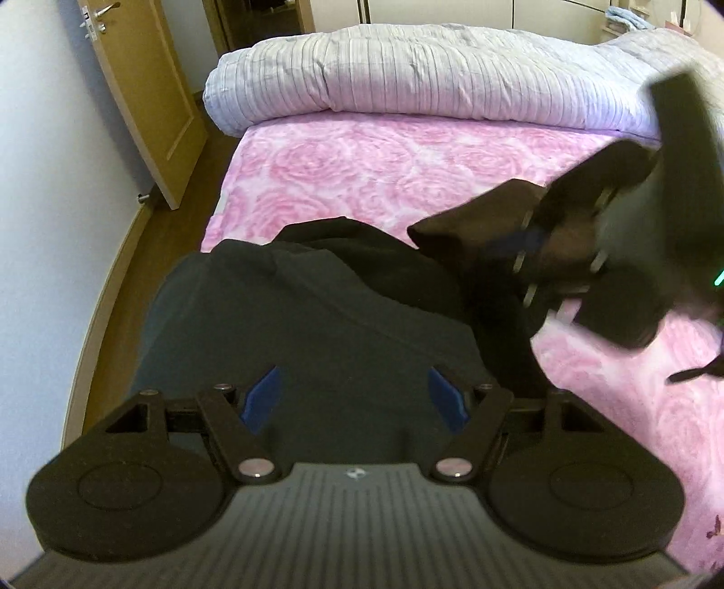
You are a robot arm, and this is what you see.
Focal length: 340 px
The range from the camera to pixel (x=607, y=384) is 25.4cm.
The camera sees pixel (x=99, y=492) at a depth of 4.4cm.
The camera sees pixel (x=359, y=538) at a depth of 4.6cm.
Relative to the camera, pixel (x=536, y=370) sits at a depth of 26.2cm.
